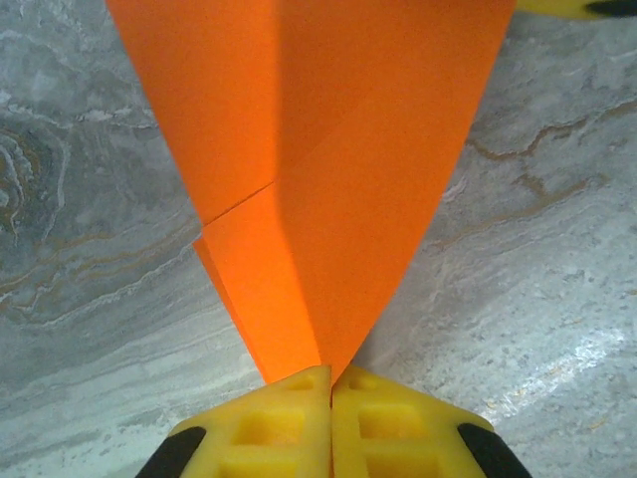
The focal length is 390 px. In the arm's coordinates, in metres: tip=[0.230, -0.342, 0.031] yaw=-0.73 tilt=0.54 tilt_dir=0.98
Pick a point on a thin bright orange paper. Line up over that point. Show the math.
Thin bright orange paper: pixel (315, 117)
Going straight down, the gripper lands at: (333, 371)
Gap right in the image ~ -0.003 m
Gap up in the image ~ 0.068 m
Image right, in the arm's axes = (cos(yaw), sin(yaw)) = (cos(-0.73), sin(-0.73)) = (0.745, -0.667)
Image up, in the arm's axes = (-sin(yaw), cos(yaw)) = (0.667, 0.745)
Move = gap right * image right + gap up * image up = -0.003 * (0.745, -0.667) + 0.068 * (0.667, 0.745) = (0.043, 0.053) m
New position = tip + move = (0.230, -0.342) + (0.043, 0.053) = (0.273, -0.289) m
Length of the move = sqrt(0.043**2 + 0.053**2) = 0.068 m
Lined up to begin with (within 0.02 m)? 0.068 >= 0.02, so no
